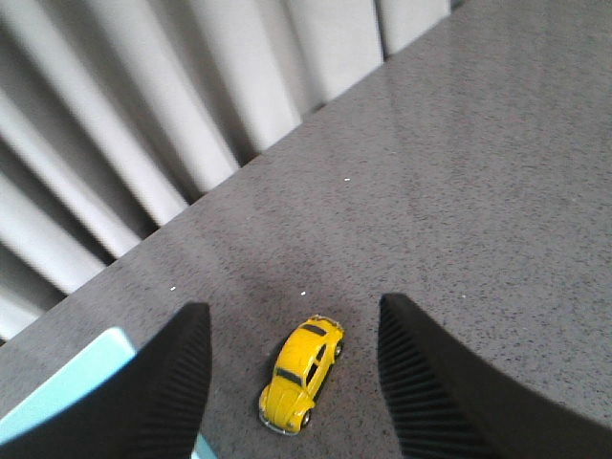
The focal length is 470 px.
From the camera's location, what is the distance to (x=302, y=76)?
72.8 cm

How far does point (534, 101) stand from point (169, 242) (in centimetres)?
52.0

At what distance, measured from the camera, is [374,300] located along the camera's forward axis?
50.5 cm

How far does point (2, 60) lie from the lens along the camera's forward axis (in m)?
0.48

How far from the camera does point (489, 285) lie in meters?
0.47

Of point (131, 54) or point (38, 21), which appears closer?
point (38, 21)

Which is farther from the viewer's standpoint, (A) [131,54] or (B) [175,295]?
(B) [175,295]

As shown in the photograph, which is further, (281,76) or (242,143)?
(242,143)

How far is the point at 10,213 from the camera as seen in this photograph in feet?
1.79

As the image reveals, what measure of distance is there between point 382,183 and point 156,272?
1.065 feet

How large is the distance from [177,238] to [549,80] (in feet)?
1.78

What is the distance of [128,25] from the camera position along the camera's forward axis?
1.700 ft

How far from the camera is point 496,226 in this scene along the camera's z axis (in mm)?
510

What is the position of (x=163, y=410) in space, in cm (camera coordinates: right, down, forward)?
(-2.4, 3.4, 7.9)

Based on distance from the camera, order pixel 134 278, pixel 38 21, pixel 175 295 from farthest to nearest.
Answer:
pixel 134 278 → pixel 175 295 → pixel 38 21

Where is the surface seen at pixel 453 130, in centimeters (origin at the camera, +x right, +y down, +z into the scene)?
(19.3, -10.2, 61.8)

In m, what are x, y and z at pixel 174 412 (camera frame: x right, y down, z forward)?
(-0.024, 0.037, 0.086)

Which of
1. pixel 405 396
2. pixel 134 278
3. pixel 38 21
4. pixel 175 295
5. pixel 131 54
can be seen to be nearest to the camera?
pixel 405 396

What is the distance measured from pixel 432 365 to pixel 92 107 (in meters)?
0.55

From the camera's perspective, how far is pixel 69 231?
61.7 centimetres

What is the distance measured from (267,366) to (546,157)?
392 millimetres

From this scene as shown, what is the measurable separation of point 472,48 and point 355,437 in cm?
56.8

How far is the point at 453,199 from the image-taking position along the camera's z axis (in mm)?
551
